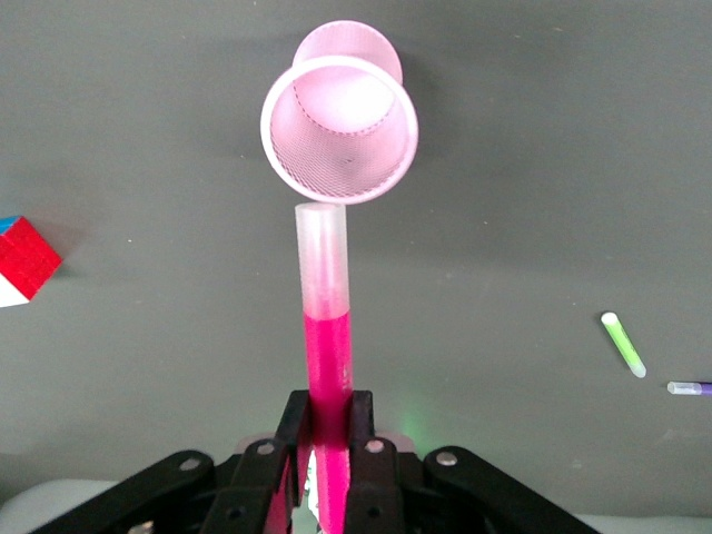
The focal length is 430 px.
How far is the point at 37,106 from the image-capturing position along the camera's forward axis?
0.34 m

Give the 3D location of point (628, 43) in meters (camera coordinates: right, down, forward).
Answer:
(0.189, -0.161, 0.301)

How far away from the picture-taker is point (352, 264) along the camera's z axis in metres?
0.44

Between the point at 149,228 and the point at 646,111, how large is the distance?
0.44 meters

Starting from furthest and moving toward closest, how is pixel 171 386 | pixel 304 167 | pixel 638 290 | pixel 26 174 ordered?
pixel 171 386
pixel 638 290
pixel 26 174
pixel 304 167

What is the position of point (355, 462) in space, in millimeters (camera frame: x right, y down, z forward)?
(-1, 50, 112)

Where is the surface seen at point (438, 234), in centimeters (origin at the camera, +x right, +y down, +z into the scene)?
(7.6, -3.6, 41.4)

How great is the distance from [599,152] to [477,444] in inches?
19.77

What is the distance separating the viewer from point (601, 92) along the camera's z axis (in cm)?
32.3

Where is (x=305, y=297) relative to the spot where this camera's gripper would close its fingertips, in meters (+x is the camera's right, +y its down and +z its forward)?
(-0.007, -0.054, -0.025)

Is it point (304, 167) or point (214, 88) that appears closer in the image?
point (304, 167)

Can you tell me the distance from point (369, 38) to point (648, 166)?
0.26 metres

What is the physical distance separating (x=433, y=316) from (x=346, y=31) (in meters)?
0.31

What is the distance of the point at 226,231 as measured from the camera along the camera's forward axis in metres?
0.42

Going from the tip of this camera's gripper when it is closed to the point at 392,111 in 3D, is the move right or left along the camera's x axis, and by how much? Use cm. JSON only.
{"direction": "right", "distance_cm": 3.4}

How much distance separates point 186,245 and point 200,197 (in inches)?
2.46

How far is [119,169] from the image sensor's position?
1.231ft

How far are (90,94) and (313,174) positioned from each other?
7.77 inches

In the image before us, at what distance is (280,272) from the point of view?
45.2 centimetres

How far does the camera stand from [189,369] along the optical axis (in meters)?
0.57

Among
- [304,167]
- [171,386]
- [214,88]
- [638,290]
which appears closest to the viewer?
[304,167]

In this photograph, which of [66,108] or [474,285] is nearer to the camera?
[66,108]

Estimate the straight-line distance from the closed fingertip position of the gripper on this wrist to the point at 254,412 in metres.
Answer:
0.52

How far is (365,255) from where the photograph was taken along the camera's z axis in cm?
43.5

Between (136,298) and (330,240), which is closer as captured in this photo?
(330,240)

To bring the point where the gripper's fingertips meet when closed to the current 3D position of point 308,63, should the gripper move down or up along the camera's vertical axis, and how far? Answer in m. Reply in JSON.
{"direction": "up", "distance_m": 0.170}

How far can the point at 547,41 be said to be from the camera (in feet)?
0.99
